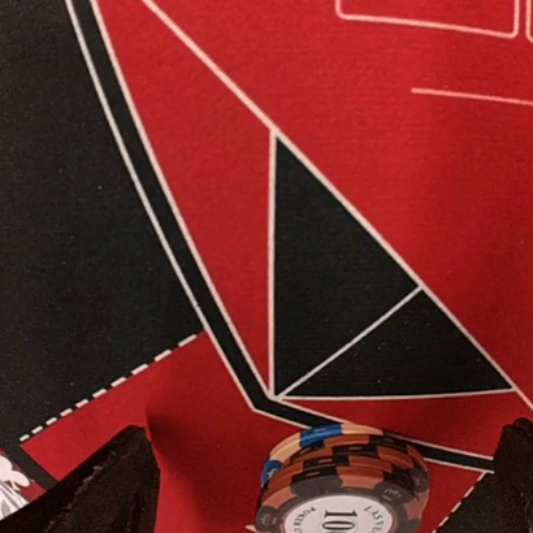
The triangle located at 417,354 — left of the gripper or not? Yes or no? No
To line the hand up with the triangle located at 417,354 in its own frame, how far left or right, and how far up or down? Go 2.0 centimeters to the right and 2.2 centimeters up.
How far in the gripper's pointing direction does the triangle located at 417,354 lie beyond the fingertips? Roughly 1.0 centimeters ahead of the tips.
